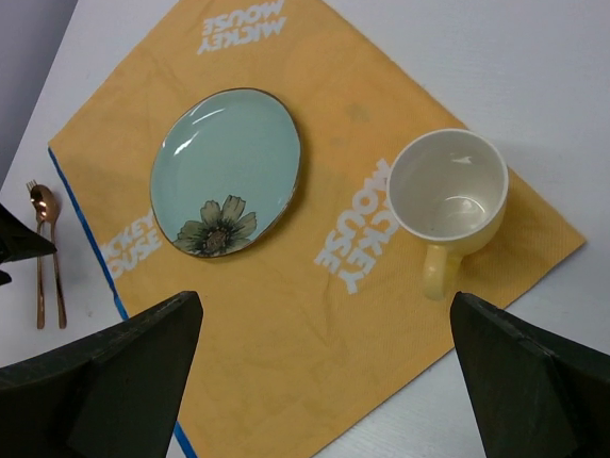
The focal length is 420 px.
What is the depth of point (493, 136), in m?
0.38
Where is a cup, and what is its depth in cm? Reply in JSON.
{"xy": [448, 180], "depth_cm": 35.0}
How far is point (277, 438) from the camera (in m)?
0.39
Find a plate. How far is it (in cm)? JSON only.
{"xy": [228, 157], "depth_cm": 47.7}
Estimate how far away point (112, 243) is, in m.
0.53
